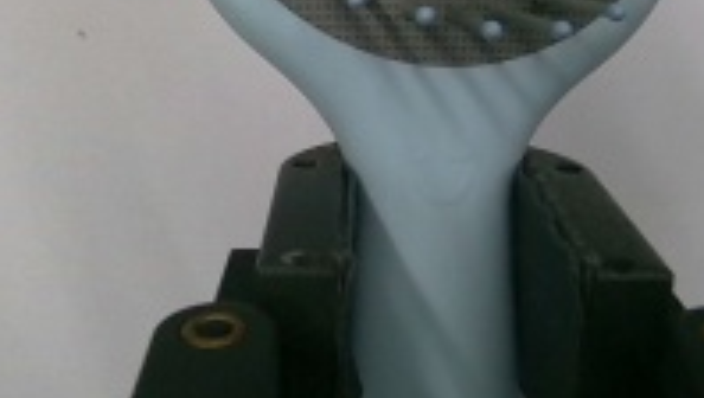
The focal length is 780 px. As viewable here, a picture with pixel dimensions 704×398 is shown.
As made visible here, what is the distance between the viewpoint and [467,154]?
8.5cm

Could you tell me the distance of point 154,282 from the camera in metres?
0.226

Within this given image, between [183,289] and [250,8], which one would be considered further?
[183,289]

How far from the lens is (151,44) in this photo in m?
0.243

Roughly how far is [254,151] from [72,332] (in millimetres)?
74

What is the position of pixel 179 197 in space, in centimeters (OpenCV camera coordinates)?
(-5.2, -0.1, 23.2)

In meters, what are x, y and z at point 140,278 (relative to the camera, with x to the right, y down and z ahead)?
(-0.061, 0.023, 0.226)

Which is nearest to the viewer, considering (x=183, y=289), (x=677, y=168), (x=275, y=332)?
(x=275, y=332)

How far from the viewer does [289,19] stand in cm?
8.3

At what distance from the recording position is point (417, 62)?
0.276 ft

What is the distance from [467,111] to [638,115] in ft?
0.605

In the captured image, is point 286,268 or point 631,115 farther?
point 631,115

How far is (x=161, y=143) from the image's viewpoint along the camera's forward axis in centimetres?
23.6

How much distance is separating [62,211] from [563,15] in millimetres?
182

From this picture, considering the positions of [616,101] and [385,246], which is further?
[616,101]

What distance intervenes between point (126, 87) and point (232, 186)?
46 millimetres

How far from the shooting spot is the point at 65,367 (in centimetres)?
21.9

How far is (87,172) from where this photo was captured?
232 millimetres

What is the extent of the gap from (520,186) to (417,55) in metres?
0.019

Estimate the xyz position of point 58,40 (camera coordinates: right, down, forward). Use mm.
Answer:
(-93, -50, 241)

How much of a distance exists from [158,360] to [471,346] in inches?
1.42

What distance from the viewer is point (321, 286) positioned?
0.230 feet

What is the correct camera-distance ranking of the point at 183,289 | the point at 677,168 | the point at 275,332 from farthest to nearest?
1. the point at 677,168
2. the point at 183,289
3. the point at 275,332
